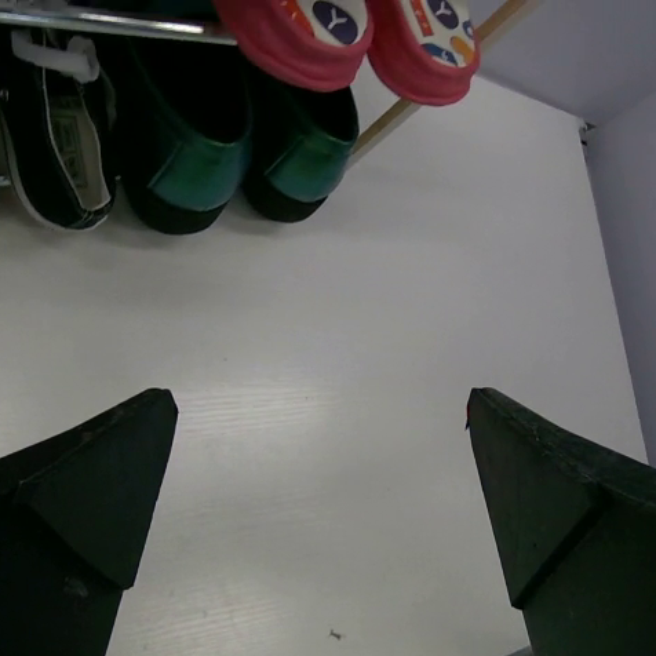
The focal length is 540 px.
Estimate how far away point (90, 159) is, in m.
0.337
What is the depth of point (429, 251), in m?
0.607
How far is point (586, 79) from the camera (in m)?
0.770
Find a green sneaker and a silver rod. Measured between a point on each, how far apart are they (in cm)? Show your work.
Green sneaker: pixel (182, 123), depth ≈ 33.1 cm
Silver rod: pixel (79, 19), depth ≈ 24.8 cm
Offset across the image ≈ 2.9 cm
Depth offset = 33.1 - 24.8 = 8.3 cm
Straight-line distance = √(offset across the image² + depth offset²) = √(2.9² + 8.3²) = 8.8 cm
